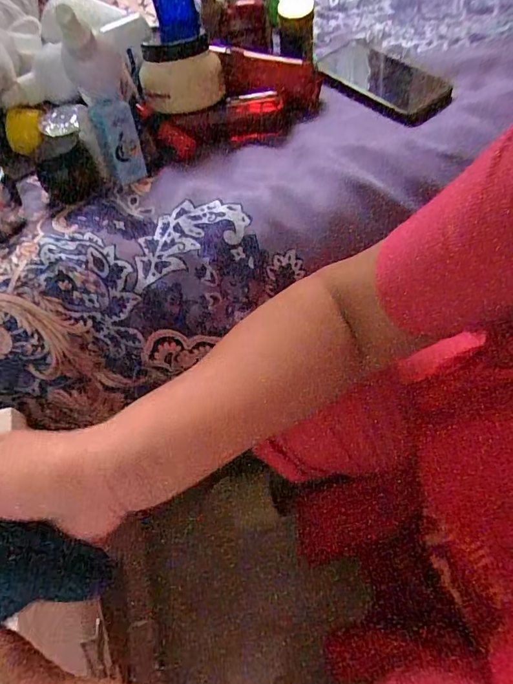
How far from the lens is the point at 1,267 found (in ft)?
1.30

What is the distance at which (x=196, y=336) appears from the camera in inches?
17.55

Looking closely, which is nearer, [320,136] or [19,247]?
[19,247]

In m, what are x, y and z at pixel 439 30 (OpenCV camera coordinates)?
(0.231, -0.394, 0.572)

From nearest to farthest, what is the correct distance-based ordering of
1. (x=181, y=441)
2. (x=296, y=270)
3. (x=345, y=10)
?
(x=181, y=441) → (x=296, y=270) → (x=345, y=10)

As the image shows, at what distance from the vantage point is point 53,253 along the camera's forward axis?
15.70 inches

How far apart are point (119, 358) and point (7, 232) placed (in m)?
0.16

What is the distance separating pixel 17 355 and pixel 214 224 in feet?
0.70

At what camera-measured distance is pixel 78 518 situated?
23.9cm

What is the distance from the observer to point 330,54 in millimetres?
566

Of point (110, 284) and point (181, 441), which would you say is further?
point (110, 284)

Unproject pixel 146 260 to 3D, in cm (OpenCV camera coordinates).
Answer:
(-10.1, -7.5, 41.5)

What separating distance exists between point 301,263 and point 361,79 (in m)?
0.29

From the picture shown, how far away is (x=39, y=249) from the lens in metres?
0.40

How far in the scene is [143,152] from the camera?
460 mm

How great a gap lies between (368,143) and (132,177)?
0.825 ft

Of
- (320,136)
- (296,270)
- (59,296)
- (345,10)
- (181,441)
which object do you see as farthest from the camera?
(345,10)

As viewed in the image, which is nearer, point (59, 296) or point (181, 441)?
point (181, 441)

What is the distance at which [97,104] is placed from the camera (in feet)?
1.47

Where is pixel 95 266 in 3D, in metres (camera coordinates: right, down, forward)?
(-0.144, -0.068, 0.403)

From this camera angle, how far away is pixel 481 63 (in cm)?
52.0

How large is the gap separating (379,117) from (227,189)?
19.3 cm

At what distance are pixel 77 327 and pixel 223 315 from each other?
0.440 ft
